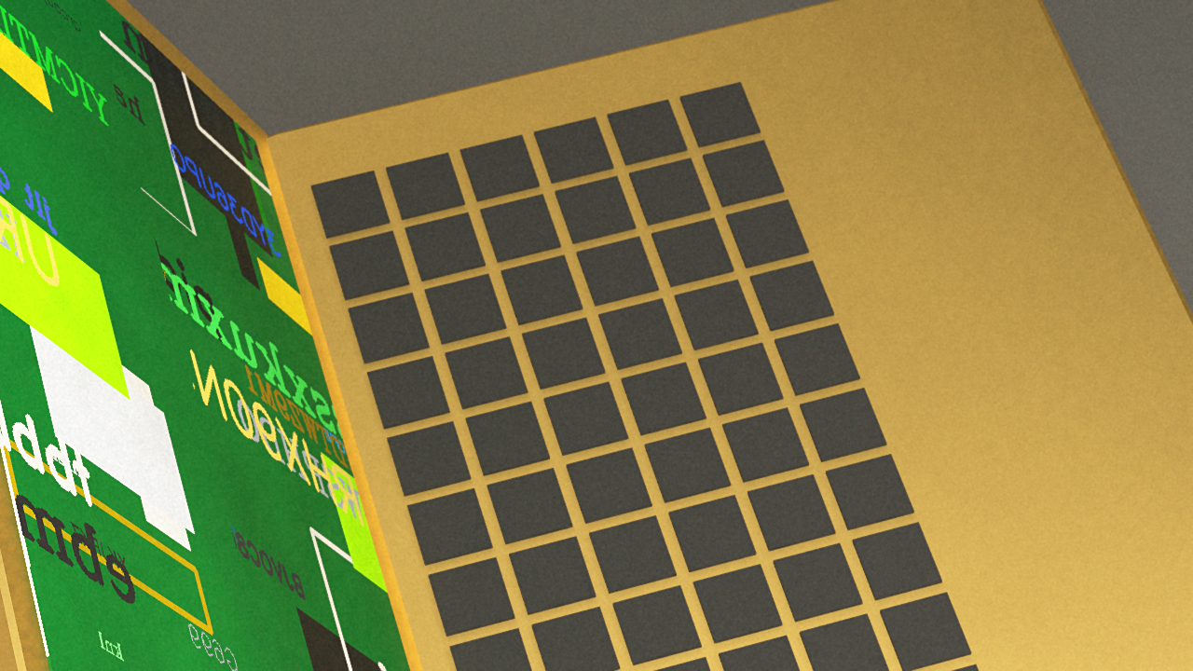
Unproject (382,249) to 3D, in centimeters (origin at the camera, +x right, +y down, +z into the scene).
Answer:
(-5.2, -2.1, 76.1)

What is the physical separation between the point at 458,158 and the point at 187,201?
0.098 m

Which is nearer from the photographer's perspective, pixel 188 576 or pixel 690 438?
pixel 188 576

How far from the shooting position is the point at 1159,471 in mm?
725

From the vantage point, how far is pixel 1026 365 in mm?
741

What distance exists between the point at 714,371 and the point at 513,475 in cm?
5.5

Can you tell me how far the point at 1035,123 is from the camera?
78.1cm

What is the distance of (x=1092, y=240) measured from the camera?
2.497 ft

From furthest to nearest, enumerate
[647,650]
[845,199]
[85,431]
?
[845,199], [647,650], [85,431]

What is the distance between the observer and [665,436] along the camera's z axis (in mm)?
732

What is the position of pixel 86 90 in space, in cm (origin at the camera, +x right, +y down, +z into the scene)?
(-10.9, -5.2, 67.0)

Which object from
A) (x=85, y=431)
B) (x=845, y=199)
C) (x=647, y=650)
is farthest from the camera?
(x=845, y=199)

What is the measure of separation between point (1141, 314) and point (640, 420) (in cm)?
12.3

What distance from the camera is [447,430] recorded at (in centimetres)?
73.2

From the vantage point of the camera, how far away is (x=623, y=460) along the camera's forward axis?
0.727 metres

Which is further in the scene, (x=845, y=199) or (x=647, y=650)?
(x=845, y=199)

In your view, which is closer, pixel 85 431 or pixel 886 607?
pixel 85 431

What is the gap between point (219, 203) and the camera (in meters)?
0.719

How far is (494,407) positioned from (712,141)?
0.093 m

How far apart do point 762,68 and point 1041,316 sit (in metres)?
0.099

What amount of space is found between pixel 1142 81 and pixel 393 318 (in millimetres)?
205

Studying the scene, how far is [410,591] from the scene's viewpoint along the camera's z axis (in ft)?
2.330

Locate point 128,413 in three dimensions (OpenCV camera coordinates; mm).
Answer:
(-90, 15, 605)
